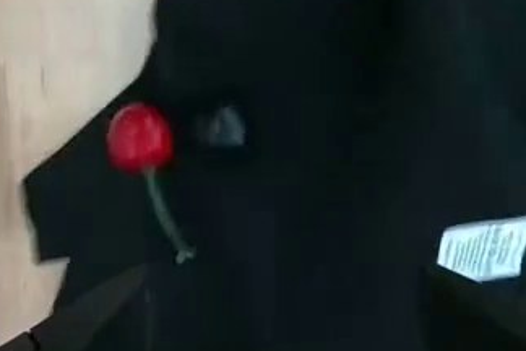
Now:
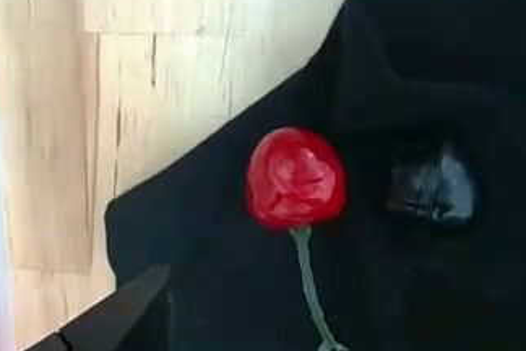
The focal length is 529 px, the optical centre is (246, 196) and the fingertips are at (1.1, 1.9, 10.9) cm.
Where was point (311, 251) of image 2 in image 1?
[157, 181]
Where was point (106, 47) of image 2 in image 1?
[10, 76]
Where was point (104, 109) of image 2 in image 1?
[12, 118]
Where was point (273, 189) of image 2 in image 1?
[127, 145]
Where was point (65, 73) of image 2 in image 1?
out of view
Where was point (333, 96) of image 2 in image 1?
[157, 83]
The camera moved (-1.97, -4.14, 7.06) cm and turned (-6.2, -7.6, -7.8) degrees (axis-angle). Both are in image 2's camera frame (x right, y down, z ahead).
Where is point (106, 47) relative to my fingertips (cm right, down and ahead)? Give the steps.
In image 1: (10, 76)
Lens distortion: small
Without the rotation = (10, 76) rotated by (6.2, 7.6, 7.8) degrees = (105, -5)
Shift in y = -5 - 47 = -52 px
Pixels from centre = -5 - 196 = -201 px
Depth = (focal length * move down - pixels from centre * move ahead) / shift = (529 * (-4.14) - (-201) * 7.06) / (-52) = (-2190.06 - (-1419.06)) / (-52) = -771 / (-52) = 14.8 cm
Right of the camera = (x - centre x) * depth / focal length = (106 - 246) * 14.8 / 529 = -3.9 cm
Down from the camera = (y - centre y) * depth / focal length = (47 - 196) * 14.8 / 529 = -4.2 cm
Offset = (right, down, depth) - fingertips = (-3.9, -4.2, 14.8) - (1.1, 1.9, 10.9) = (-5.0, -6.1, 3.9) cm
Between the fingers? no
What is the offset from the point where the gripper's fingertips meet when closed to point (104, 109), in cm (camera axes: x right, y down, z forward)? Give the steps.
In image 1: (12, 118)
Lens distortion: small
Without the rotation = (12, 118) rotated by (6.2, 7.6, 7.8) degrees = (103, 38)
Shift in y = 38 - 109 = -71 px
Pixels from centre = 38 - 196 = -158 px
Depth = (focal length * move down - pixels from centre * move ahead) / shift = (529 * (-4.14) - (-158) * 7.06) / (-71) = (-2190.06 - (-1115.48)) / (-71) = -1074.58 / (-71) = 15.1 cm
Right of the camera = (x - centre x) * depth / focal length = (104 - 246) * 15.1 / 529 = -4.1 cm
Down from the camera = (y - centre y) * depth / focal length = (109 - 196) * 15.1 / 529 = -2.5 cm
Offset = (right, down, depth) - fingertips = (-4.1, -2.5, 15.1) - (1.1, 1.9, 10.9) = (-5.2, -4.4, 4.2) cm
Between the fingers? no
